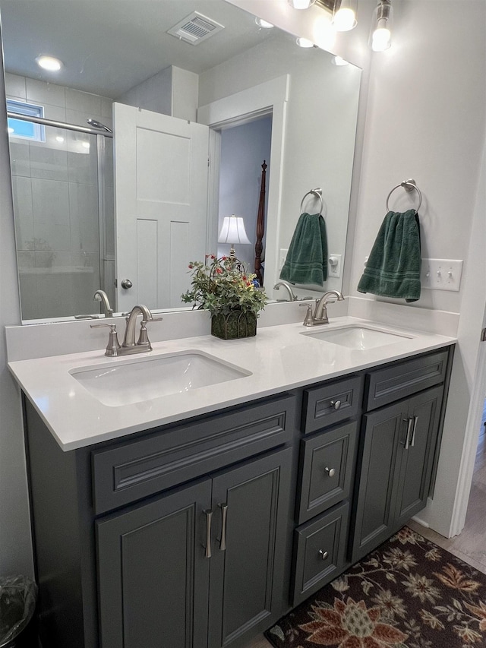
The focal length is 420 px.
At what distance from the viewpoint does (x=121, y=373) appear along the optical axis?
1260 mm

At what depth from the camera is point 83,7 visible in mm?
1221

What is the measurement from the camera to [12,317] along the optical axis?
48.0 inches

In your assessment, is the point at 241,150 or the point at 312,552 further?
the point at 241,150

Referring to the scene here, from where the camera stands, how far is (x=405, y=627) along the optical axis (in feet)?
4.62

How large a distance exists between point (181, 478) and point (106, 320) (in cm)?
64

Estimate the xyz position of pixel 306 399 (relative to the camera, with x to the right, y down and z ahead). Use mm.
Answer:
(184, 218, 1215)

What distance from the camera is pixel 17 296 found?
4.01 ft

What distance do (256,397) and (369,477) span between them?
2.41 feet

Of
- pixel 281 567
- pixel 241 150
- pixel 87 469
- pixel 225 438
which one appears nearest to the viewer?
pixel 87 469

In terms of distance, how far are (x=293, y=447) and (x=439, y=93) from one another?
1571 millimetres

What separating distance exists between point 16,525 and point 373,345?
1.52 meters

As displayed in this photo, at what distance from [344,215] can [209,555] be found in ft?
5.38

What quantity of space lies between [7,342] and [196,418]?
63 centimetres

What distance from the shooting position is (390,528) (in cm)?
170

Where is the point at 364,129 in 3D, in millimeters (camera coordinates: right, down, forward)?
(593, -952, 2049)

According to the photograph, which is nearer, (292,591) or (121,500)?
(121,500)

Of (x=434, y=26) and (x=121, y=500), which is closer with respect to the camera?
(x=121, y=500)

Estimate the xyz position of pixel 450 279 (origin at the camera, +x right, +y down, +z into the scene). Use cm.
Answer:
(88, -19, 178)

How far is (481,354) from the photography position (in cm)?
172

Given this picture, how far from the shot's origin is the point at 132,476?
34.5 inches

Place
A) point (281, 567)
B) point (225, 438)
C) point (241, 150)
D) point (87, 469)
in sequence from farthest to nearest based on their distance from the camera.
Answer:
point (241, 150) → point (281, 567) → point (225, 438) → point (87, 469)

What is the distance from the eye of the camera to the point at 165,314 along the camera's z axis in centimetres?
151
